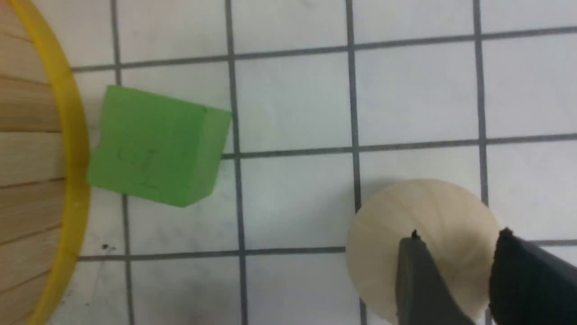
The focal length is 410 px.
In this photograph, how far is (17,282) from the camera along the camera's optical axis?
0.135 m

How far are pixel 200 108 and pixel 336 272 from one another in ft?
0.272

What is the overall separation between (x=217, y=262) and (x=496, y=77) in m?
0.131

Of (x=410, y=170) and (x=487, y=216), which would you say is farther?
(x=410, y=170)

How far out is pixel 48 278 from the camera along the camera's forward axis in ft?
0.509

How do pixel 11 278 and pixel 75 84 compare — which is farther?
pixel 75 84

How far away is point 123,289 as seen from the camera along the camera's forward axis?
0.568 feet

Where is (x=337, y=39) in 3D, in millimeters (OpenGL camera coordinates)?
(16, 51, -160)

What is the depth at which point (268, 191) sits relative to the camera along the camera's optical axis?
165mm

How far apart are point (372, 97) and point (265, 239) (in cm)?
7.1

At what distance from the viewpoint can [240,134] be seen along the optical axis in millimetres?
166

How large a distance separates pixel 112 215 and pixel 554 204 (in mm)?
176

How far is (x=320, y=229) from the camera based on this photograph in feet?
0.538

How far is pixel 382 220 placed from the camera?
13.2 centimetres

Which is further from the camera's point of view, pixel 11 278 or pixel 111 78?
pixel 111 78

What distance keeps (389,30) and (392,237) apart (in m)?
0.081

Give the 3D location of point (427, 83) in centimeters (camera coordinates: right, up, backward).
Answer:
(5.0, 3.3, -15.8)

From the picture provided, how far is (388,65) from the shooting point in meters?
0.159

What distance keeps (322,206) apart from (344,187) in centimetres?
1.2

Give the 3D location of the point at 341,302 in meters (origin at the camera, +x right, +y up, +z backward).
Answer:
(0.018, -0.053, -0.164)

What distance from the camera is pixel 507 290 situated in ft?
0.330
